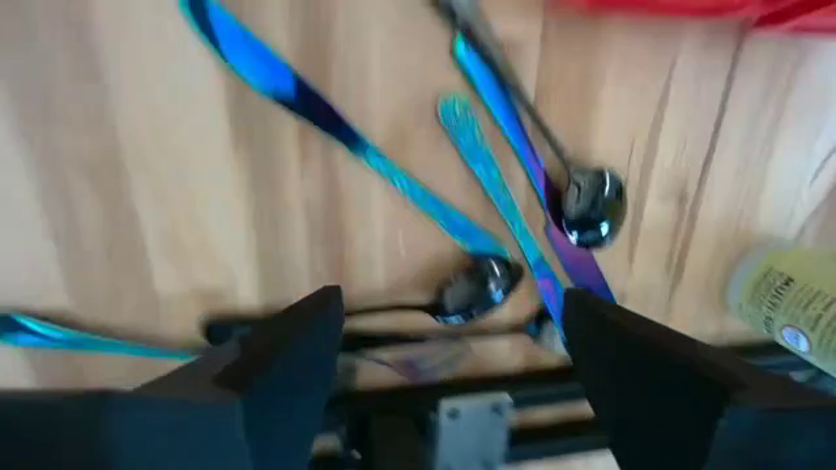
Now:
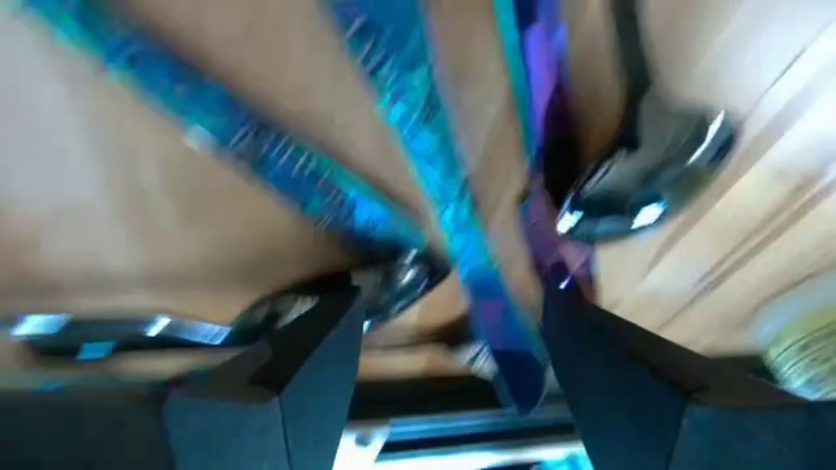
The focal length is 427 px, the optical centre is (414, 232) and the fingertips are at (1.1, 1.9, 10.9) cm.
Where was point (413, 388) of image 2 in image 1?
[518, 376]
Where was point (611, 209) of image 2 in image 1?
[588, 227]
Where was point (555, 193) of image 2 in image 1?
[557, 221]
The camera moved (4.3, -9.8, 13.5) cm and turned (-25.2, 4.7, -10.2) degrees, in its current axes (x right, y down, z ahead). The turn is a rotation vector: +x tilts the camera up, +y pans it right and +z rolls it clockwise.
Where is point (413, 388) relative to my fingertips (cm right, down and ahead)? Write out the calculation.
Match in image 1: (518, 376)
Lens distortion: small
With the camera's turn undone = (518, 376) rotated by (25.2, -4.7, 10.2) degrees = (468, 195)
Disparity in y = 195 − 388 = -193 px
Pixels from centre = 195 − 232 = -37 px
Depth = (focal length × move down − pixels from centre × move ahead) / disparity = (427 × (-9.8) − (-37) × 13.5) / (-193) = (-4184.6 − (-499.5)) / (-193) = -3685.1 / (-193) = 19.1 cm
Right of the camera = (x − centre x) × depth / focal length = (413 − 414) × 19.1 / 427 = 0.0 cm
Down from the camera = (y − centre y) × depth / focal length = (388 − 232) × 19.1 / 427 = 7.0 cm
Offset = (right, down, depth) − fingertips = (0.0, 7.0, 19.1) − (1.1, 1.9, 10.9) = (-1.1, 5.1, 8.2) cm
If I closed now, would that point be between the fingertips? no
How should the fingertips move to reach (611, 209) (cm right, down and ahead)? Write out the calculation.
Match in image 1: (588, 227)
Lens distortion: small
With the camera's turn undone = (588, 227) rotated by (25.2, -4.7, 10.2) degrees = (577, 61)
Disparity in y = 61 − 209 = -148 px
Pixels from centre = 61 − 232 = -171 px
Depth = (focal length × move down − pixels from centre × move ahead) / disparity = (427 × (-9.8) − (-171) × 13.5) / (-148) = (-4184.6 − (-2308.5)) / (-148) = -1876.1 / (-148) = 12.7 cm
Right of the camera = (x − centre x) × depth / focal length = (611 − 414) × 12.7 / 427 = 5.9 cm
Down from the camera = (y − centre y) × depth / focal length = (209 − 232) × 12.7 / 427 = -0.7 cm
Offset = (right, down, depth) − fingertips = (5.9, -0.7, 12.7) − (1.1, 1.9, 10.9) = (4.8, -2.6, 1.8) cm
If I closed now, would that point be between the fingertips? no
